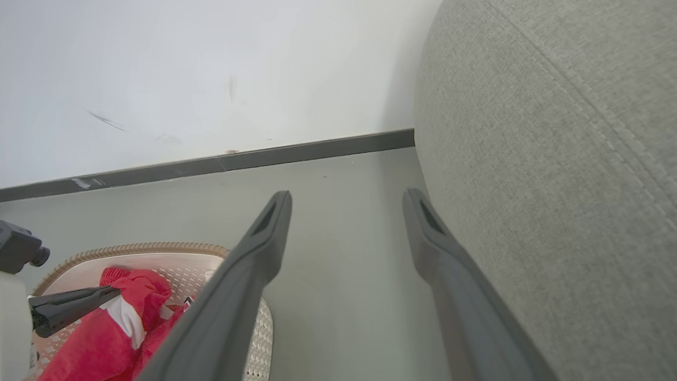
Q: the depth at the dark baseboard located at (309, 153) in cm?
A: Estimated at 57.2 cm.
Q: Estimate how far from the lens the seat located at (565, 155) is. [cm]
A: It's about 13.1 cm away.
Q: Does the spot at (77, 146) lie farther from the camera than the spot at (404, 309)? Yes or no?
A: yes
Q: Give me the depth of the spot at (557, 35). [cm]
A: 14.7 cm, roughly.
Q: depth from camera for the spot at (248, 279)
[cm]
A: Roughly 7.4 cm.
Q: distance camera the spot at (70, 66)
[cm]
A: The camera is 40.6 cm from the spot at (70, 66).
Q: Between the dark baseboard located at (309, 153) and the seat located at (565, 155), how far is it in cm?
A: Around 47.4 cm.
